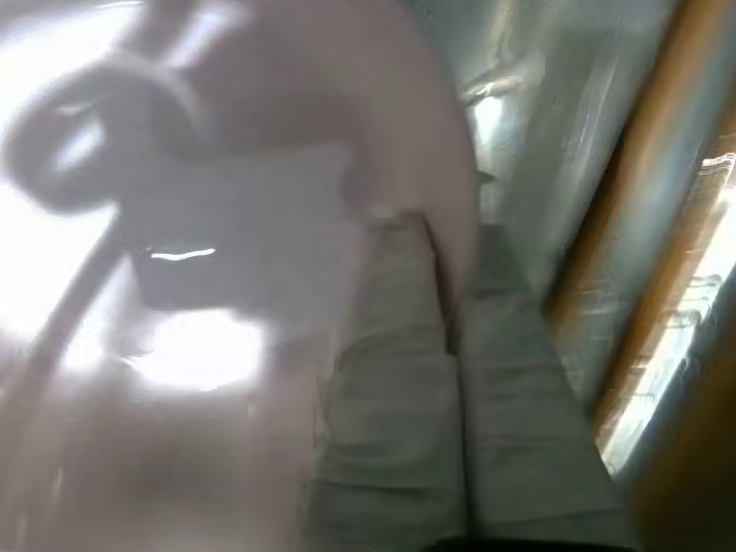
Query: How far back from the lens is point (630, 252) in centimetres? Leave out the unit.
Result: 15.2
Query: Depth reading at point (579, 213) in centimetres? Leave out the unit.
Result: 14.7
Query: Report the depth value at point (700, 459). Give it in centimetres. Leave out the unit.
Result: 16.7
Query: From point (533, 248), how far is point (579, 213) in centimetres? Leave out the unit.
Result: 1.3
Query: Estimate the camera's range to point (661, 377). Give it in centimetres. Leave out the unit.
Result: 16.8
